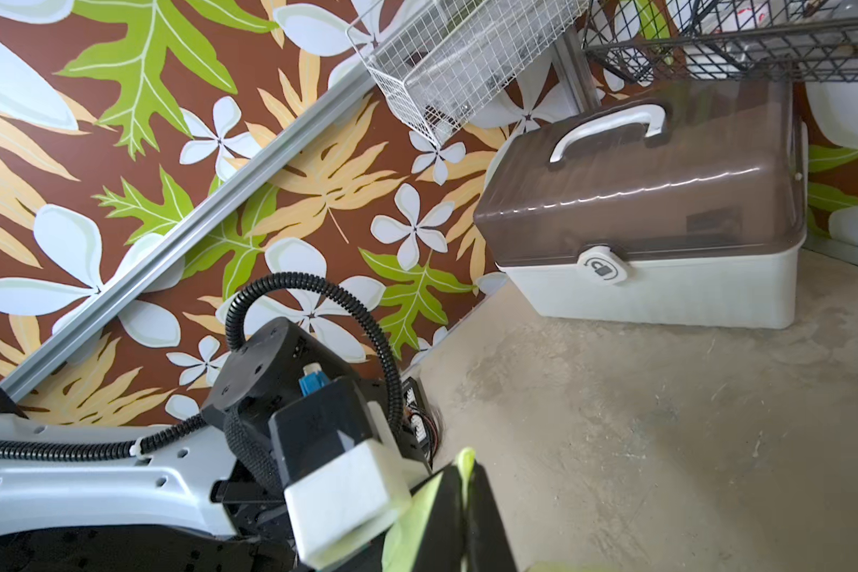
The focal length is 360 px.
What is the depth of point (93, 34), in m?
0.406
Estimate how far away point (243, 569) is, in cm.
39.9
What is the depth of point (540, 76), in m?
0.624
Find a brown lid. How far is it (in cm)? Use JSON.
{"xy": [696, 189], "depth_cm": 30.5}
